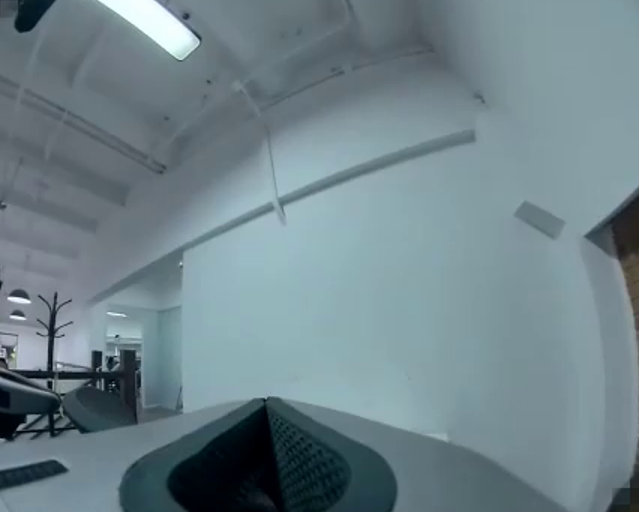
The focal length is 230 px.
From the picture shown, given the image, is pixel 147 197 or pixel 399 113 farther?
pixel 147 197

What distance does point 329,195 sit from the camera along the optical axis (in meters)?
1.409

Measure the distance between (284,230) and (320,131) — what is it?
76.6 centimetres

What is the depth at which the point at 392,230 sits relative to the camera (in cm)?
120.5

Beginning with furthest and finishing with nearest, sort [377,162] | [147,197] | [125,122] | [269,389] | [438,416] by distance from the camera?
[147,197] > [125,122] > [377,162] > [269,389] > [438,416]

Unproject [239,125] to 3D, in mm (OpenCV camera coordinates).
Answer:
(-712, -1283, 1975)

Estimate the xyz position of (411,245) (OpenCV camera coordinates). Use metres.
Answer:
(0.462, -0.057, 1.147)

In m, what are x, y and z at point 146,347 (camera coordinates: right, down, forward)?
(-3.815, 2.008, 3.832)

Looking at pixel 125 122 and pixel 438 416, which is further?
pixel 125 122

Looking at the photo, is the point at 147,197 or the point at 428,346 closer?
the point at 428,346

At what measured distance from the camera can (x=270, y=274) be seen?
1.385m

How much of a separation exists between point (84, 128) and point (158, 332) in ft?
14.802

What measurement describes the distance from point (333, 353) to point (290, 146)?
1.428m

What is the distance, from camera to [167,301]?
14.683ft

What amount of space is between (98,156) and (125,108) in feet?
3.348

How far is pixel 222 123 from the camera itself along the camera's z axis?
6.701 ft

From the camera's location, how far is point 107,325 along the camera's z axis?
332.8cm

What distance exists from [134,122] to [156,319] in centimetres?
433.3

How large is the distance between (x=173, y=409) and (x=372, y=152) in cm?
555.9

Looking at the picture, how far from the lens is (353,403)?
0.981 metres

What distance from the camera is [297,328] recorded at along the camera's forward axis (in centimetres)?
120.7

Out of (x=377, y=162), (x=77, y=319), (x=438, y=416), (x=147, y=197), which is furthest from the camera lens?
(x=77, y=319)

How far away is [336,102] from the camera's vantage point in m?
1.586
